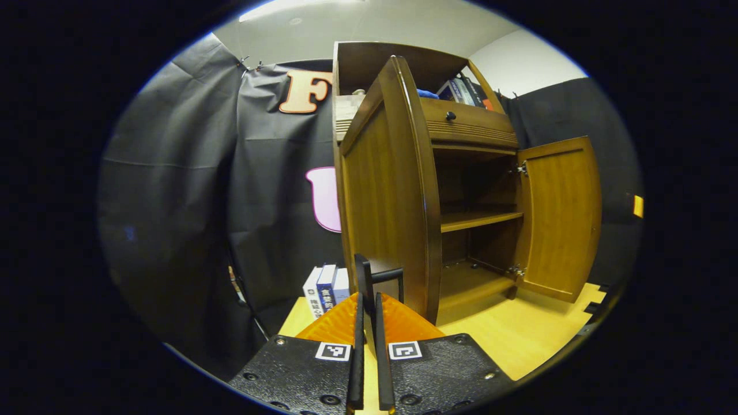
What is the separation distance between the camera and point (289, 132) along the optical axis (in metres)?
0.629

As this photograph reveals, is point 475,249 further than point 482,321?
Yes

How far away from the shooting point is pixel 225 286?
1.366ft

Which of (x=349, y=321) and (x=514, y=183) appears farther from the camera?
(x=514, y=183)

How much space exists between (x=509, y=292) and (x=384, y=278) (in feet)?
2.160

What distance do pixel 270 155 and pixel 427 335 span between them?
0.704 metres

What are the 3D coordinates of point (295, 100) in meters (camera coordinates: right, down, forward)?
(-0.322, -0.562, 0.639)

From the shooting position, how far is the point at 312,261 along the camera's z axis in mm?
705

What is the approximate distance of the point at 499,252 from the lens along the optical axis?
557 mm

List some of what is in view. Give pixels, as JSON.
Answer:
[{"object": "inner shelf", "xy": [478, 217]}]

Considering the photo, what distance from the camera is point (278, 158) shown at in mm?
600

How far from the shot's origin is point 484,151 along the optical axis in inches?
15.63

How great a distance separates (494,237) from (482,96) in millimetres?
630

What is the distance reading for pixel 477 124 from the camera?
38.2 cm

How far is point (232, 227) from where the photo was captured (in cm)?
47.1

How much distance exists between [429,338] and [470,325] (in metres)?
0.518

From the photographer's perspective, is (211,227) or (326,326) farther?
(211,227)

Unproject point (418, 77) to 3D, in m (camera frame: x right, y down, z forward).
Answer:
(0.241, -0.709, 0.622)
